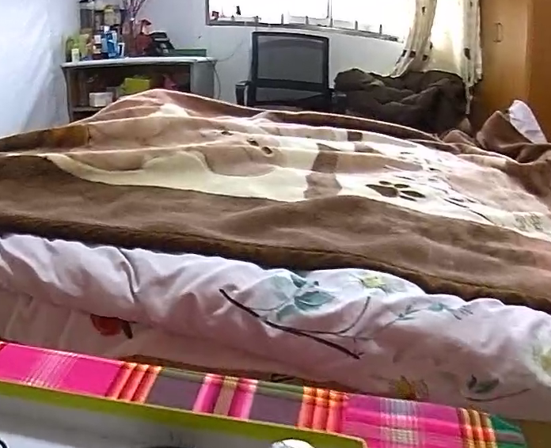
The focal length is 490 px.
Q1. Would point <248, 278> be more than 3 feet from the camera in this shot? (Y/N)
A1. N

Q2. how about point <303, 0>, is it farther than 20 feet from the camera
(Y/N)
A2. N

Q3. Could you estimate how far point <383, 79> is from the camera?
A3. approx. 8.1 feet

